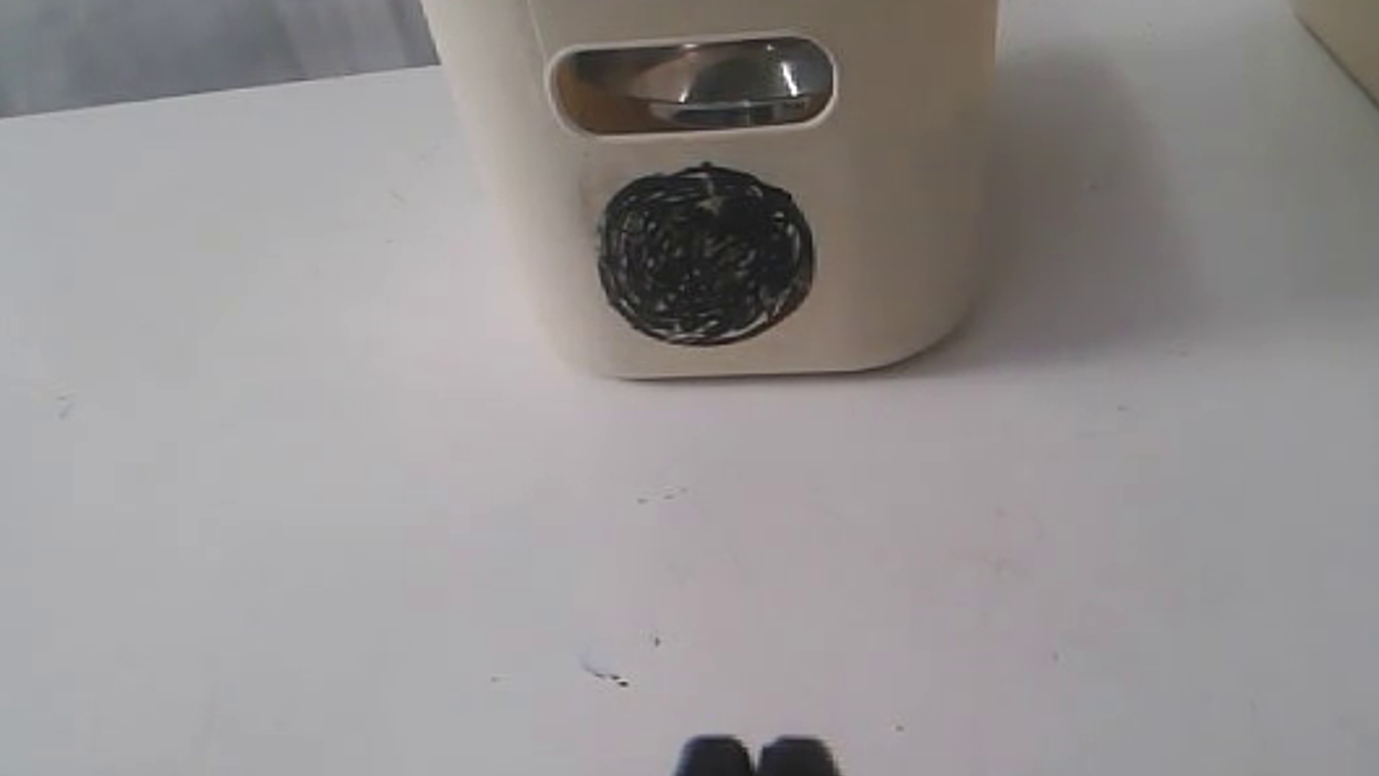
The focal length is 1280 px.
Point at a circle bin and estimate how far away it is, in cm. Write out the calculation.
Position in the image: (727, 139)
Endpoints: (474, 148), (985, 148)
Apparent span = 985 - 474 = 511 px
True span ~ 15.4 cm
Distance = focal length * true span / apparent span = 1280 * 15.4 / 511 = 38.6 cm
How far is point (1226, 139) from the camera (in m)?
0.523
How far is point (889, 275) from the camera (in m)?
0.397
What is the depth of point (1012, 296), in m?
0.452
